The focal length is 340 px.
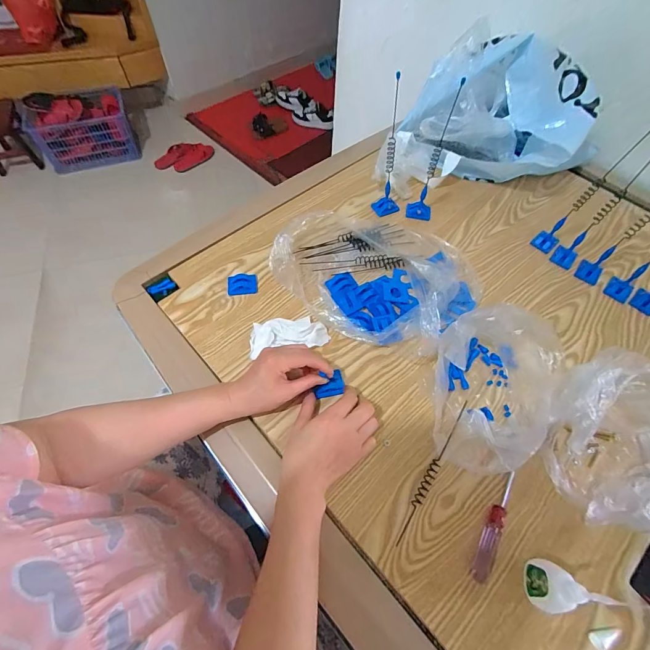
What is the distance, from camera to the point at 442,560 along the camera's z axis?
14.52 inches

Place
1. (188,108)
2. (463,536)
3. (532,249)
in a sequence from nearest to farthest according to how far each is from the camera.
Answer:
(463,536) → (532,249) → (188,108)

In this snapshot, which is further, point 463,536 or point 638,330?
point 638,330

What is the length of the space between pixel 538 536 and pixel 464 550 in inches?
3.40

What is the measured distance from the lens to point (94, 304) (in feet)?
4.842

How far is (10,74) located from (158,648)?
273.0cm

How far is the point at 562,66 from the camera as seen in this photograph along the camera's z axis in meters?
0.628

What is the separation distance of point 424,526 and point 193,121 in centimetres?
255.9

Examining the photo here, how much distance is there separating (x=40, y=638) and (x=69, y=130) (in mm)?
2212

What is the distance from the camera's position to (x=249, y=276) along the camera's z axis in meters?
0.547

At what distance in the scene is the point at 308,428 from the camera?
390mm

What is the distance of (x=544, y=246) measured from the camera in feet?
2.000

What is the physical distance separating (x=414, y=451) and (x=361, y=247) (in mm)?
329

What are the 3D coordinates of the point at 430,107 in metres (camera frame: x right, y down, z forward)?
(0.214, -0.442, 0.699)

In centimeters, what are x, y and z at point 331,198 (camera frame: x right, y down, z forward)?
(1.2, -24.2, 66.1)

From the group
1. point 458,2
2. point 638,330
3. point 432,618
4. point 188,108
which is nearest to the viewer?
point 432,618

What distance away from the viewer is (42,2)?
5.398ft

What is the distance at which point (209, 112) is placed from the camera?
2228 mm

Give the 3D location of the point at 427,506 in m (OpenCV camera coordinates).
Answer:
(0.118, 0.208, 0.394)

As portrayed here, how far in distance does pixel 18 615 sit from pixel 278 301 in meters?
0.404

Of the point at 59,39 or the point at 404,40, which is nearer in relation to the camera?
the point at 404,40

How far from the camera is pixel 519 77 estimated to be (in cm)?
63.5

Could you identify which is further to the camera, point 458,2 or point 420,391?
point 458,2
